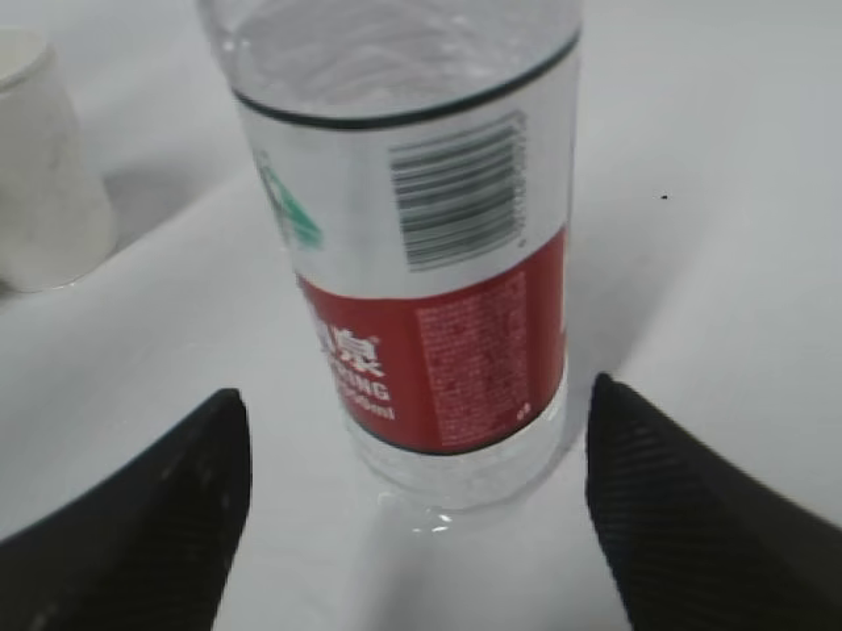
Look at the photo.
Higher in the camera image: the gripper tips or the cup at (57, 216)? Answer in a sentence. The cup at (57, 216) is higher in the camera image.
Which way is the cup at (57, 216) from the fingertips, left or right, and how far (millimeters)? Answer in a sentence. To be in line with the cup at (57, 216), the fingertips should slide 137 mm left.
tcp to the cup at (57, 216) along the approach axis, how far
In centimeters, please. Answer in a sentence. The fingertips would come level with the cup at (57, 216) after a forward move of 14.5 cm.
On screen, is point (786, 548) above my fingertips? No.
